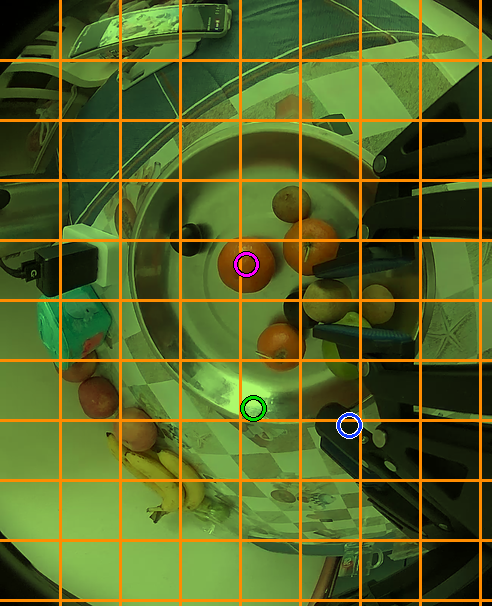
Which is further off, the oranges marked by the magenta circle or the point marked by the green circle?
Comparing the oranges marked by the magenta circle with the point marked by the green circle, the object at greater depth is the point marked by the green circle.
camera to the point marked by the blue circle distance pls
The point marked by the blue circle has a depth from the camera of 11.3 cm.
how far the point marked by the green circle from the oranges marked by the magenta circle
The 3D distance between the point marked by the green circle and the oranges marked by the magenta circle comes to 12.7 cm.
